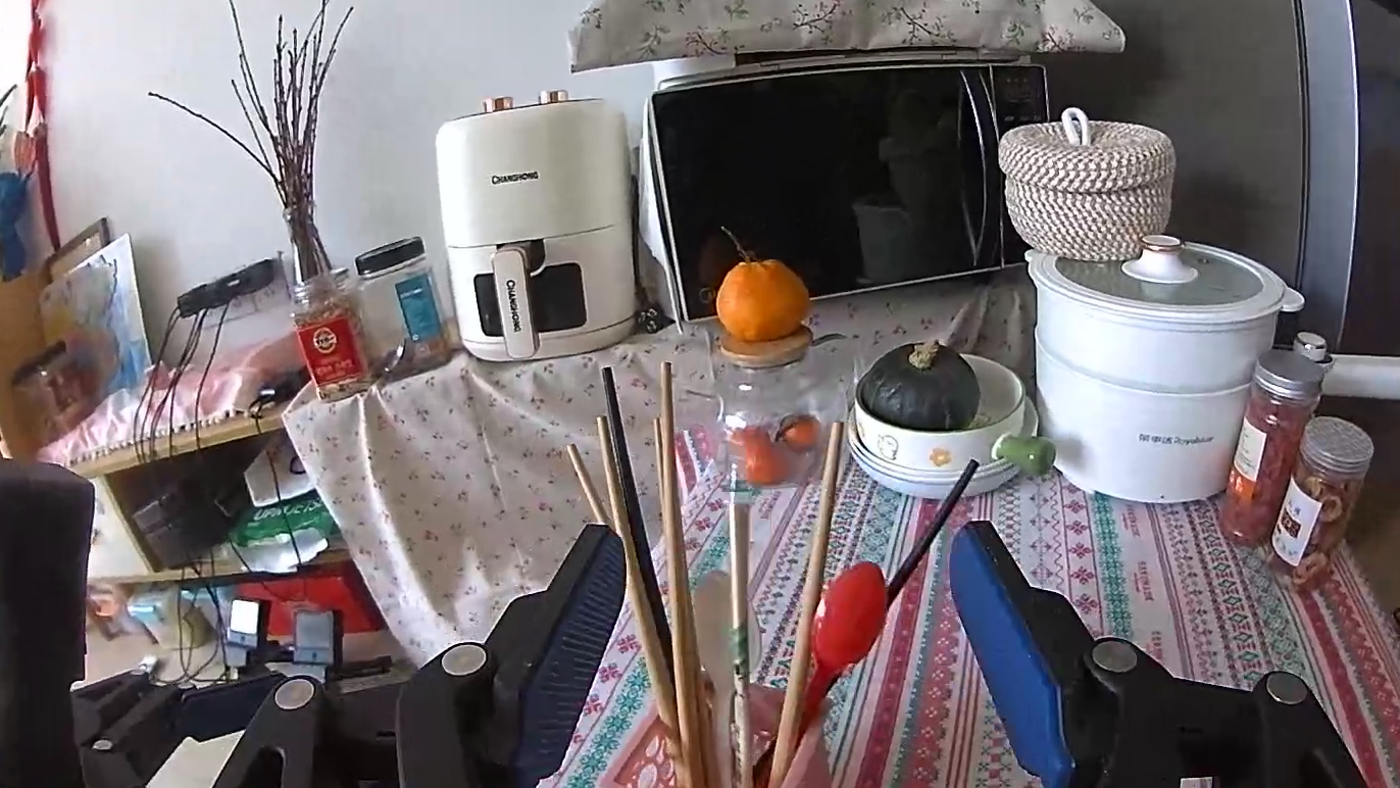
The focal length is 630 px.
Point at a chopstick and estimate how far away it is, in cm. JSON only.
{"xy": [784, 758], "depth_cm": 22.4}
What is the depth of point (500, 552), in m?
0.691
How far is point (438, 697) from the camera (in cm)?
6.6
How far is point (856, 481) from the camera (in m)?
0.561
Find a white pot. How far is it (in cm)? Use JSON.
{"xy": [1181, 315], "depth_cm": 37.3}
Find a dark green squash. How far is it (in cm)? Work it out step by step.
Location: (926, 385)
Opposite edges: (858, 386), (979, 386)
Size in pixels = 979 − 858 = 121 px
Real size ≈ 10.3 cm
Depth = focal length × real size ÷ size in pixels = 630 × 10.3 ÷ 121 = 53.6 cm
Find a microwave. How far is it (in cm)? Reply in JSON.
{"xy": [857, 173], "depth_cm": 63.4}
